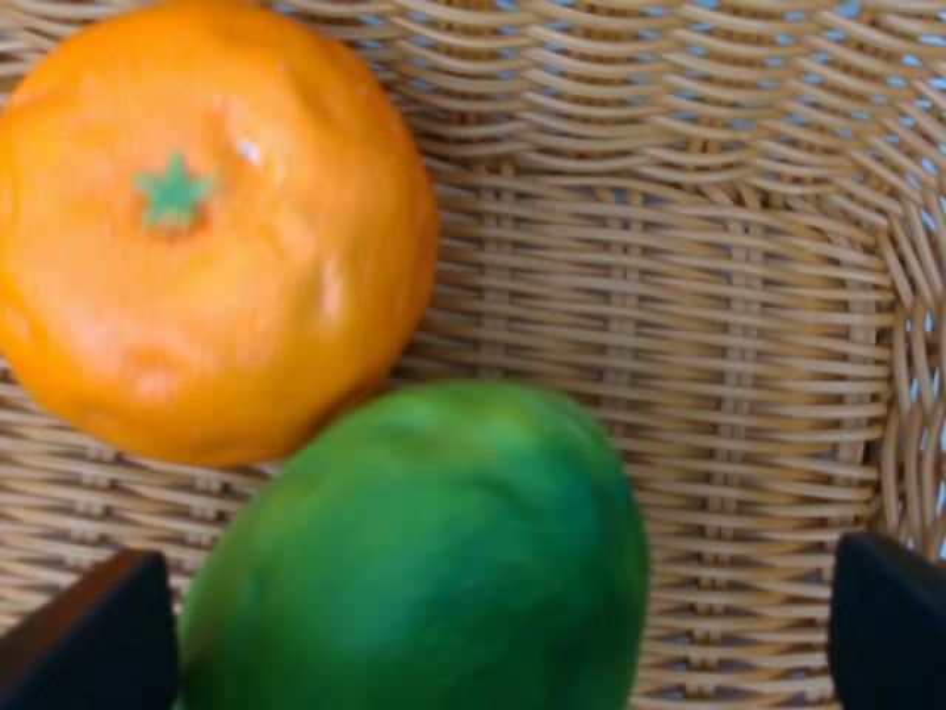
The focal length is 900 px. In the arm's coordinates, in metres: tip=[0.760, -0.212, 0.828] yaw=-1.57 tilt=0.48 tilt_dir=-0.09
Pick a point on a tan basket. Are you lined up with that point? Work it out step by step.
Tan basket: at (725, 372)
Spot straight below the gripper: (458, 521)
Gap right in the picture ≈ 0.060 m
Gap up in the picture ≈ 0.033 m
Picture right, in the arm's axes = (cos(yaw), sin(yaw)) = (cos(-1.57), sin(-1.57)) = (0.001, -1.000)
Picture up, in the arm's axes = (-sin(yaw), cos(yaw)) = (1.000, 0.001)
Move = gap right × picture right + gap up × picture up = 0.060 × (0.001, -1.000) + 0.033 × (1.000, 0.001) = (0.033, -0.060) m
New position = tip + move = (0.760, -0.212) + (0.033, -0.060) = (0.793, -0.272) m
Length of the move = √(0.033² + (-0.060)²) = 0.068 m
Lined up (within 0.02 m)? 0.068 ≥ 0.02, so no
